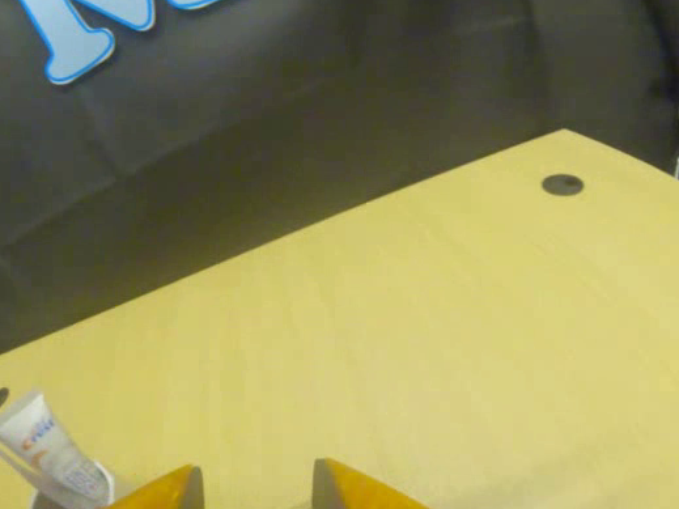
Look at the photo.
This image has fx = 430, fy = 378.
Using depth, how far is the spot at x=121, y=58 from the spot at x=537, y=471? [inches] 25.6 inches.
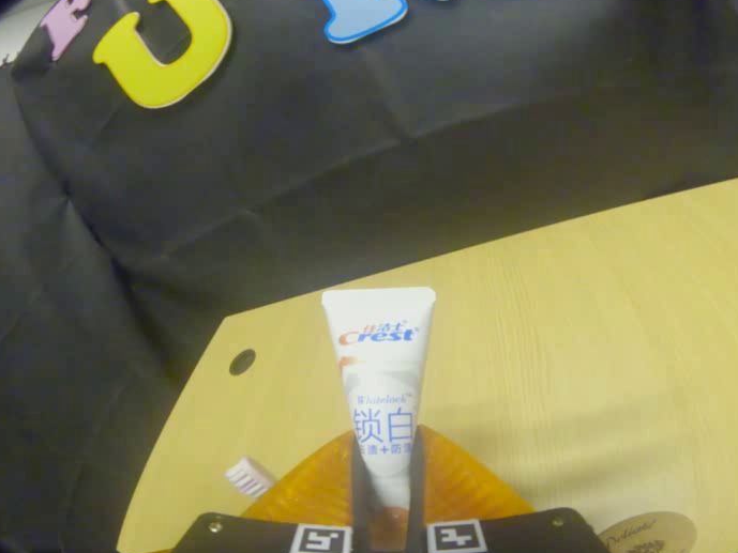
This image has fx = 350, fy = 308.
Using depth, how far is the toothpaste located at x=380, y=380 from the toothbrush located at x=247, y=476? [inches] 3.1 inches.
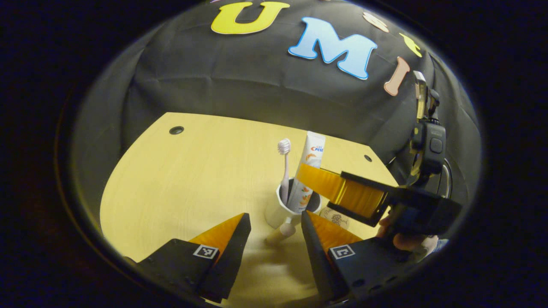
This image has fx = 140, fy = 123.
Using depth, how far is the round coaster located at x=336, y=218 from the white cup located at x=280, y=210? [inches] 8.4 inches.
